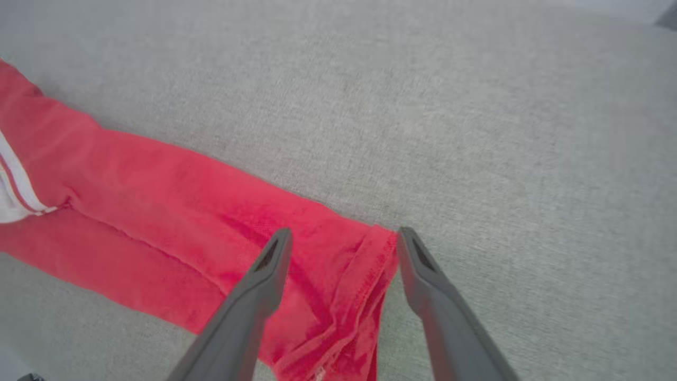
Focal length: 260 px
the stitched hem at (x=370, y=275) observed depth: 14.1 cm.
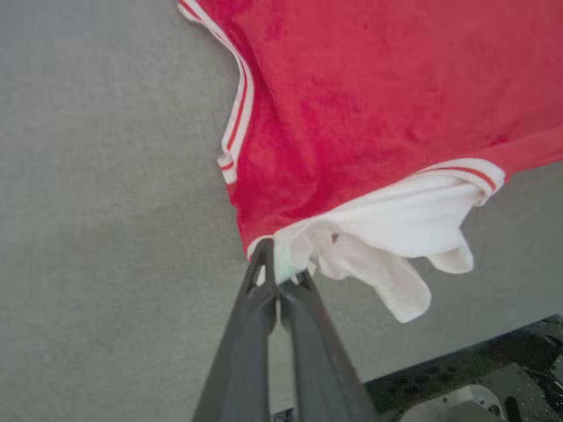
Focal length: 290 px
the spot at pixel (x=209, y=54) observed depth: 21.3 cm.
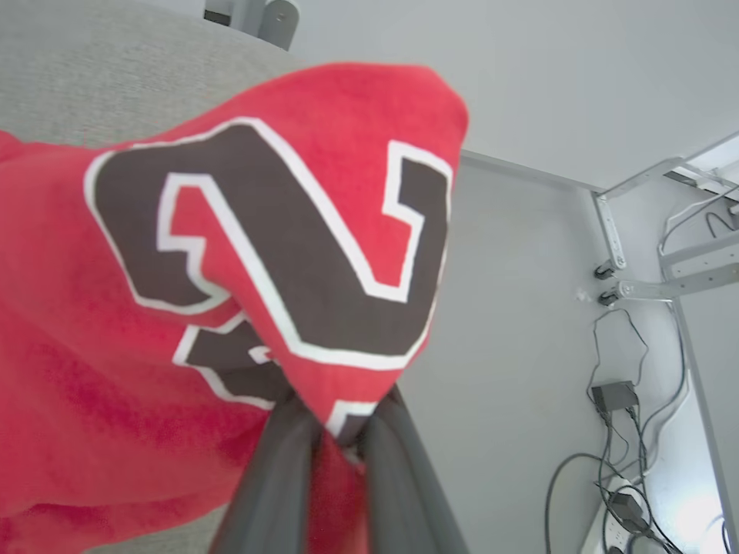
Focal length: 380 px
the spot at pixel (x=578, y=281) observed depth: 81.8 cm.
